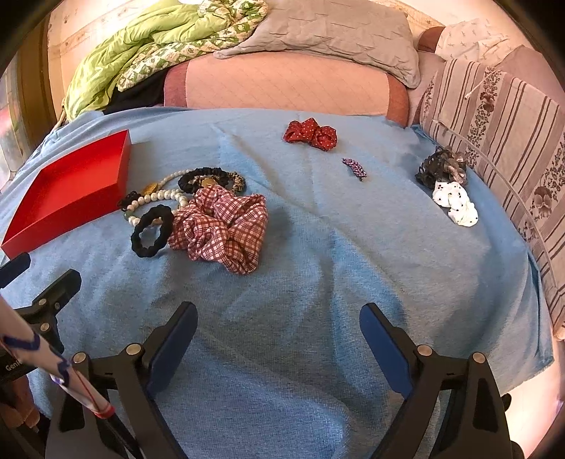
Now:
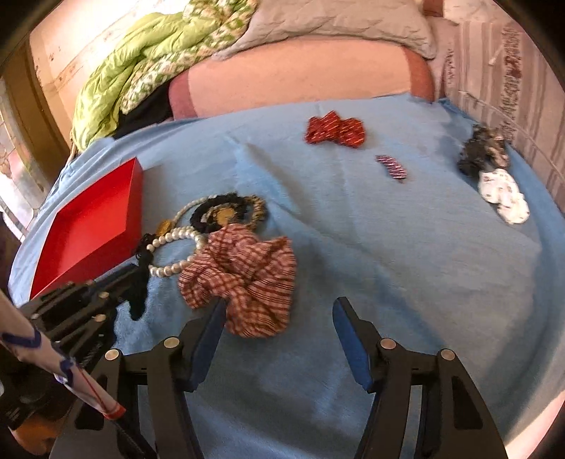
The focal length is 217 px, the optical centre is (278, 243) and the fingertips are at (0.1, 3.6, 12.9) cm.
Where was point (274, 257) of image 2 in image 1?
[251, 208]
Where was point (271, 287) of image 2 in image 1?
[246, 230]
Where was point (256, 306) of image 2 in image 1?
[232, 244]
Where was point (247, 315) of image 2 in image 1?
[224, 249]
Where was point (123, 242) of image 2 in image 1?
[108, 197]
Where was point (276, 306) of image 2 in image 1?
[249, 246]
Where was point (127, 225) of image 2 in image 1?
[118, 179]
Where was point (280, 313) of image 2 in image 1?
[252, 253]
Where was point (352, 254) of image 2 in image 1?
[315, 220]
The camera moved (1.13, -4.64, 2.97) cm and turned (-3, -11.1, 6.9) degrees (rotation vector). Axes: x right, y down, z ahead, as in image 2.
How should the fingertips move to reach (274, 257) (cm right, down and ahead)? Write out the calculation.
Match in image 1: (251, 208)
Lens distortion: small
Corrected for the turn = (251, 208) rotated by (3, 11.1, -6.9) degrees = (288, 198)
Shift in y = 198 - 257 = -59 px
Pixels from centre = 198 - 243 = -45 px
Depth = (focal length * move down - pixels from centre * move ahead) / shift = (217 * (-4.64) - (-45) * 2.97) / (-59) = (-1006.88 - (-133.65)) / (-59) = -873.23 / (-59) = 14.8 cm
Right of the camera = (x - centre x) * depth / focal length = (274 - 278) * 14.8 / 217 = -0.3 cm
Down from the camera = (y - centre y) * depth / focal length = (257 - 243) * 14.8 / 217 = 1.0 cm
Offset = (right, down, depth) - fingertips = (-0.3, 1.0, 14.8) - (0.1, 3.6, 12.9) = (-0.4, -2.6, 1.9) cm
Is that point where the fingertips would close? no
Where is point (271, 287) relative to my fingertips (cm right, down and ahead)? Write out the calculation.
Match in image 1: (246, 230)
Lens distortion: small
Corrected for the turn = (246, 230) rotated by (3, 11.1, -6.9) degrees = (286, 220)
Shift in y = 220 - 287 = -67 px
Pixels from centre = 220 - 243 = -23 px
Depth = (focal length * move down - pixels from centre * move ahead) / shift = (217 * (-4.64) - (-23) * 2.97) / (-67) = (-1006.88 - (-68.31)) / (-67) = -938.57 / (-67) = 14.0 cm
Right of the camera = (x - centre x) * depth / focal length = (271 - 278) * 14.0 / 217 = -0.5 cm
Down from the camera = (y - centre y) * depth / focal length = (287 - 243) * 14.0 / 217 = 2.8 cm
Offset = (right, down, depth) - fingertips = (-0.5, 2.8, 14.0) - (0.1, 3.6, 12.9) = (-0.6, -0.8, 1.1) cm
Is that point where the fingertips would close? maybe
